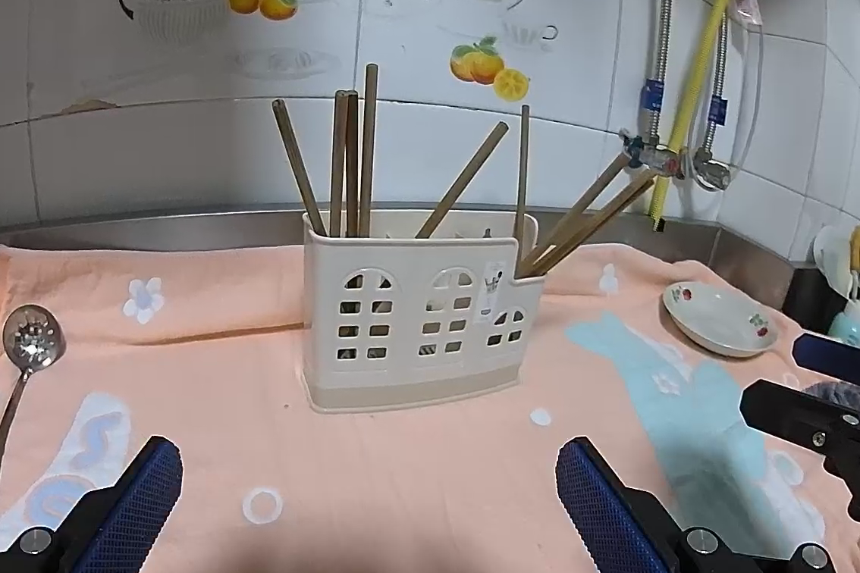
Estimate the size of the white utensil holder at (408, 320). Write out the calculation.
True size ≈ 15.7 cm
Opposite edges: (423, 211), (423, 405)
Size in pixels = 405 − 211 = 194 px
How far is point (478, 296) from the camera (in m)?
0.341
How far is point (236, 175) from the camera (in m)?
0.432
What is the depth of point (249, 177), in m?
0.437
